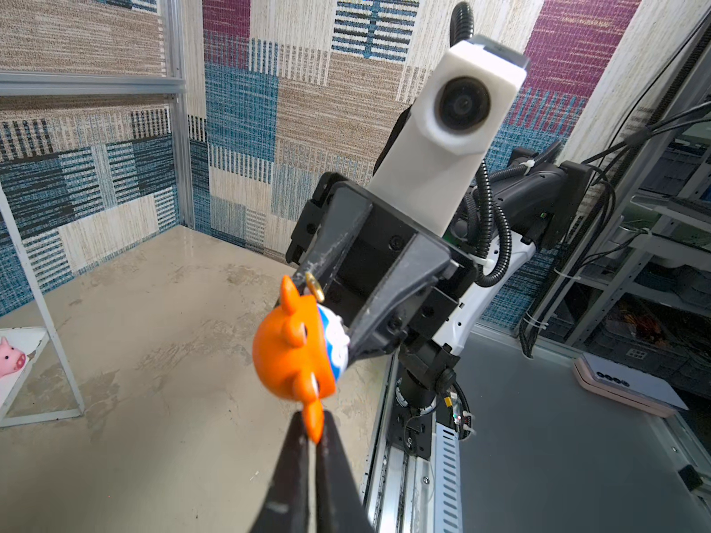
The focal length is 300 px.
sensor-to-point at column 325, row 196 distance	181 millimetres
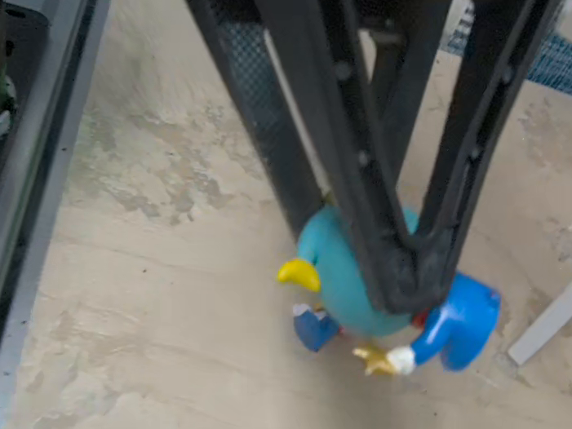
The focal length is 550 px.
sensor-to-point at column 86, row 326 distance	259 millimetres
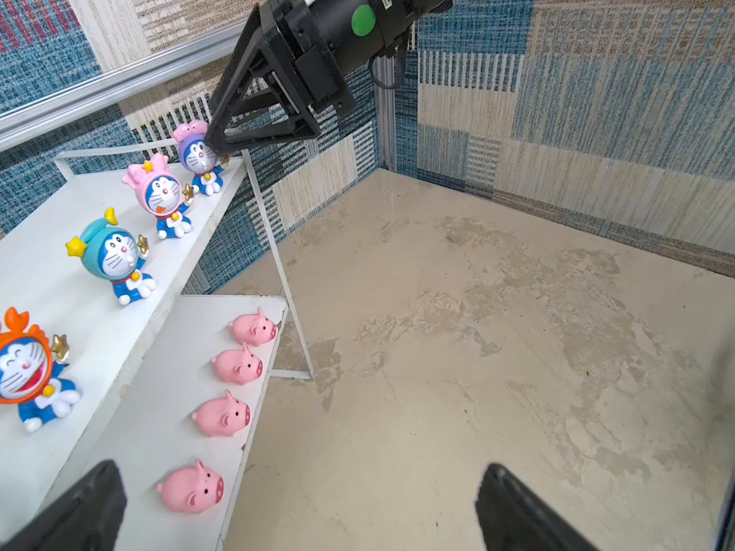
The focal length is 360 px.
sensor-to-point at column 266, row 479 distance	439 millimetres
